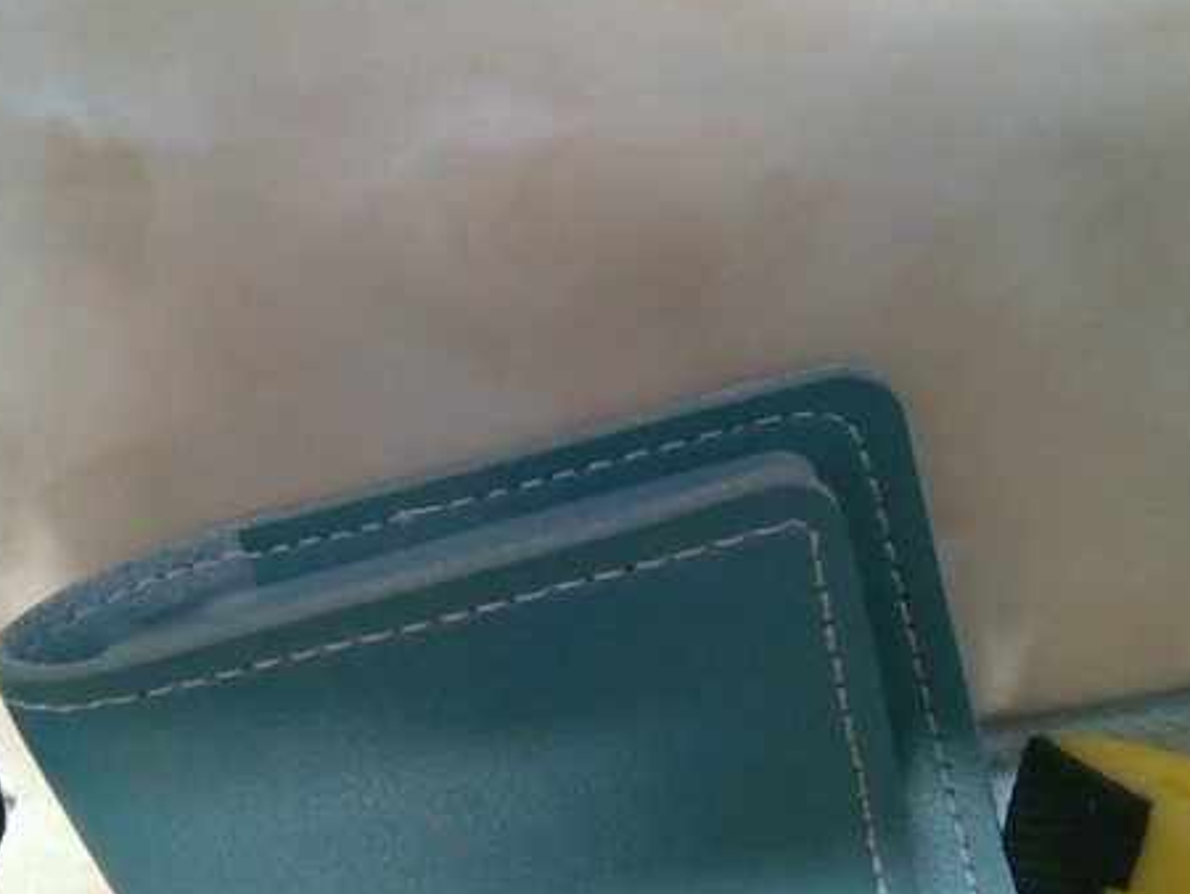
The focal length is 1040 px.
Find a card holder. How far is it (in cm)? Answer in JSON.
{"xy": [583, 728], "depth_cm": 8.3}
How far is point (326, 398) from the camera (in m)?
0.093
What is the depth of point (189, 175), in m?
0.087
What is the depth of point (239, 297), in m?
0.091
